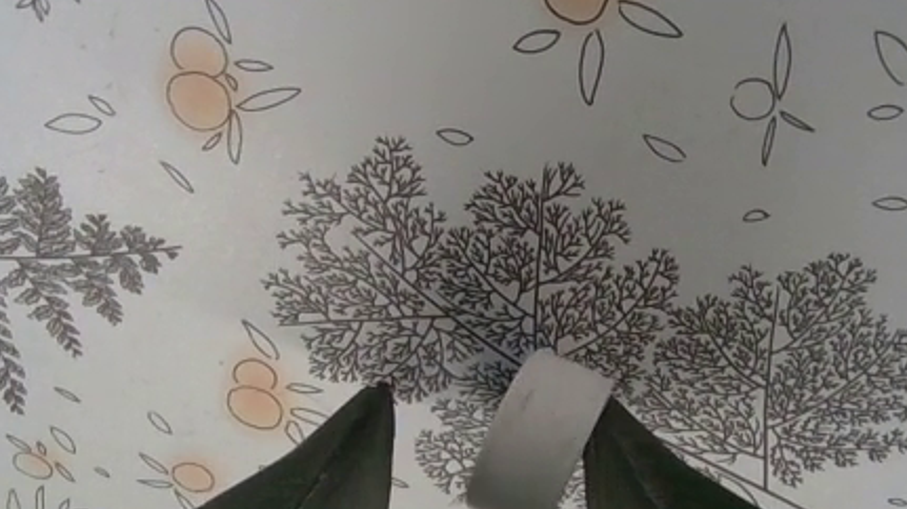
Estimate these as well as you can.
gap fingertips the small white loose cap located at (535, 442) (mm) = 14
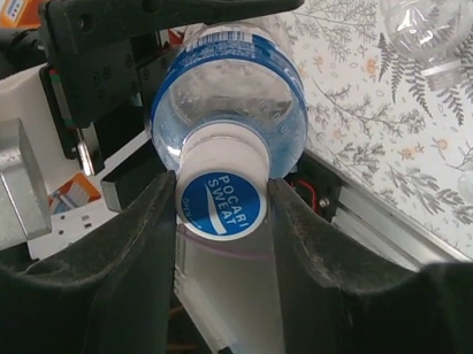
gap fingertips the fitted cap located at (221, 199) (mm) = 11
